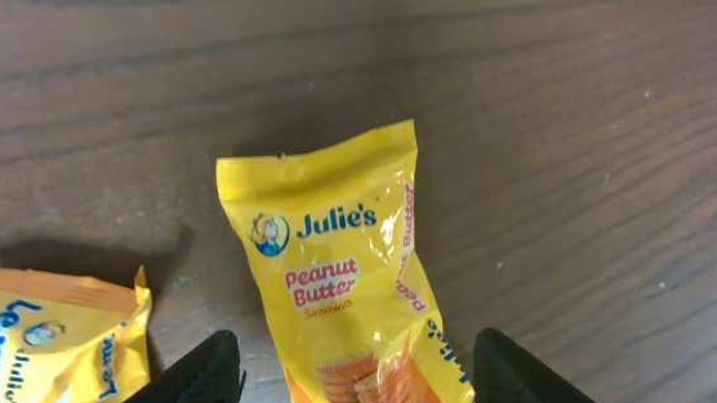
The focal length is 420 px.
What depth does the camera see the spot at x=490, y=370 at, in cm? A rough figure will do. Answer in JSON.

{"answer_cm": 8}

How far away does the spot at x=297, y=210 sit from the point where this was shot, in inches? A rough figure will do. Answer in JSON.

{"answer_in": 5}

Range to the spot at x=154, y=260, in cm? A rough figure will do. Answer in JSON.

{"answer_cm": 14}

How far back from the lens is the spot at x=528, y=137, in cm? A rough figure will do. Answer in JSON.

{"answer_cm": 16}

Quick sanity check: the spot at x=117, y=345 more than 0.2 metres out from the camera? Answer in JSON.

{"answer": false}

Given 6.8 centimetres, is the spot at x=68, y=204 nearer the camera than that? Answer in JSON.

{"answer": false}

